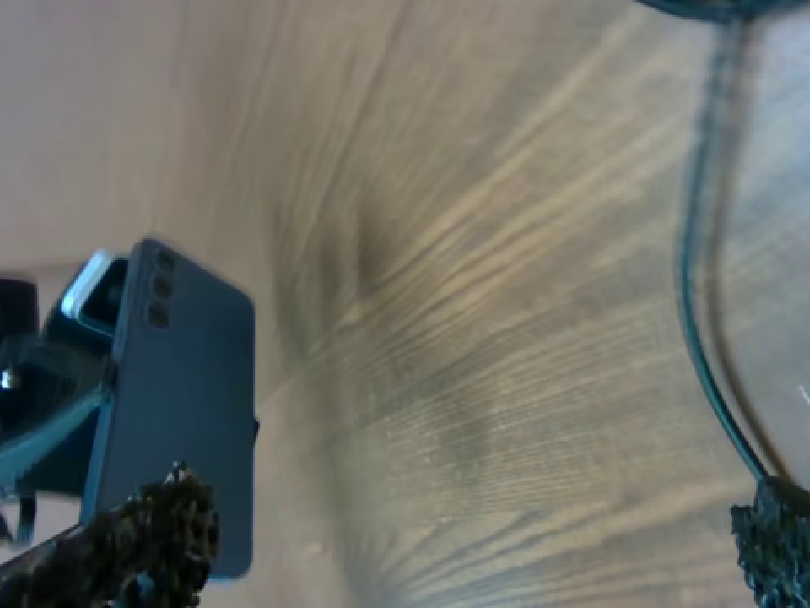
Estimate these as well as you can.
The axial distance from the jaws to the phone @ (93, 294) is 7.5 inches.
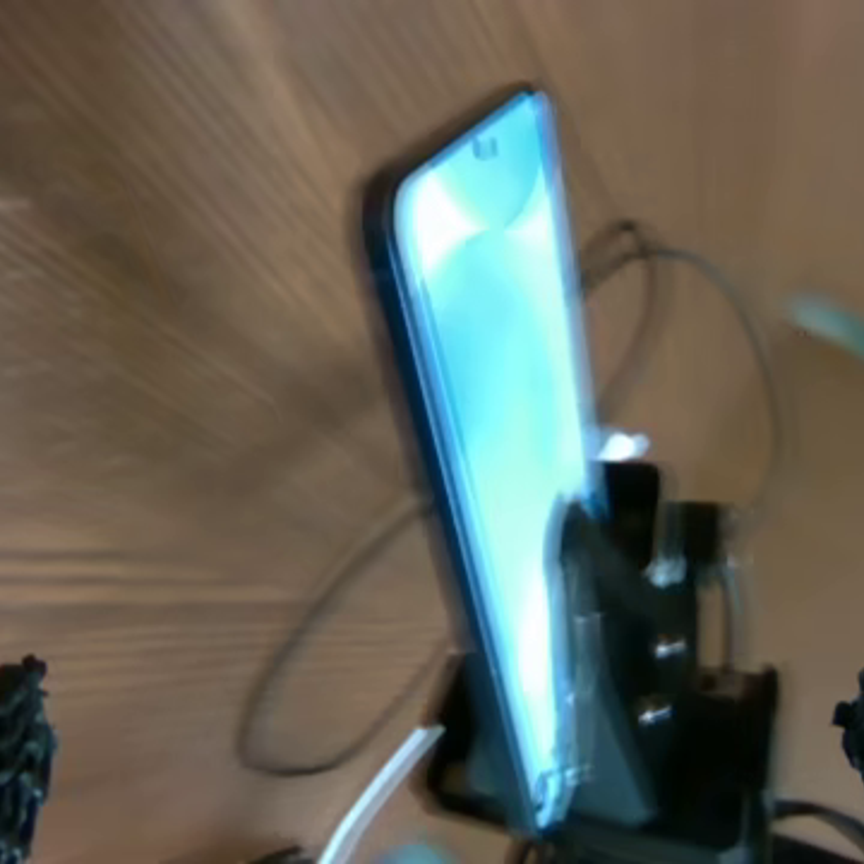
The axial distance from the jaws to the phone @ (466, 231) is 2.4 inches.
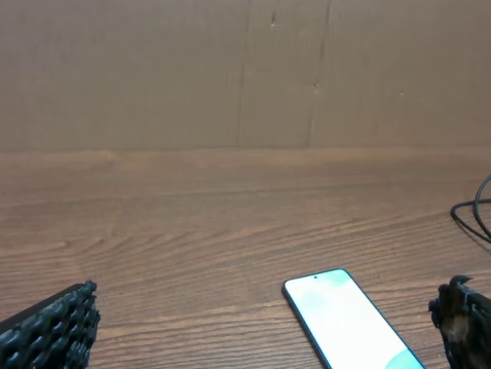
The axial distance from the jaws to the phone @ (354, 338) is 5.2 inches.
